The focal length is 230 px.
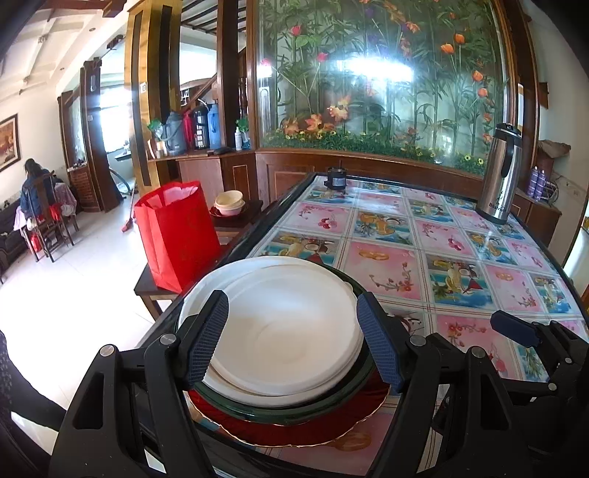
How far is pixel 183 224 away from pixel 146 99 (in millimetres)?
1691

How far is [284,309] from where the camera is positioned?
0.21m

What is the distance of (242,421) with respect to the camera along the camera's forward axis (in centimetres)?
12.5

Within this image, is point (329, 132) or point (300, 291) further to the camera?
point (329, 132)

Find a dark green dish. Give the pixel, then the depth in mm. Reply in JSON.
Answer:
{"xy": [287, 413], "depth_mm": 107}

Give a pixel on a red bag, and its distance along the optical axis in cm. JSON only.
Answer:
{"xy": [176, 231], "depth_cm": 58.2}

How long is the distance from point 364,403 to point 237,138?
63.87 inches

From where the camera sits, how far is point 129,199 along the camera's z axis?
2952mm

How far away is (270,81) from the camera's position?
1.25m

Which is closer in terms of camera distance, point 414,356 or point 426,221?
point 414,356

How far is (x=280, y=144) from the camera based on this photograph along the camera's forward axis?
145.0cm

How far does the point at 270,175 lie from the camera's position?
1.54 metres

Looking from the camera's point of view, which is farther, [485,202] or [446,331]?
[485,202]

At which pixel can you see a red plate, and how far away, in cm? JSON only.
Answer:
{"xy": [294, 432], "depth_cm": 11.7}

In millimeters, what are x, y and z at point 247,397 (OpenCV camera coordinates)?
(-27, 97, 115)

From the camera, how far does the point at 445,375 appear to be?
0.06 m

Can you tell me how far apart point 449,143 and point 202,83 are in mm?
2082

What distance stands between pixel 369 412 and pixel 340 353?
54mm

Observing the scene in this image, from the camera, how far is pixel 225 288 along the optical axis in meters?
0.21

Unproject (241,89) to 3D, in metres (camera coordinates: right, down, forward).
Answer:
(-0.371, -1.120, 1.375)

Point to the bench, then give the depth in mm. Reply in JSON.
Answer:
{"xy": [145, 283], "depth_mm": 698}
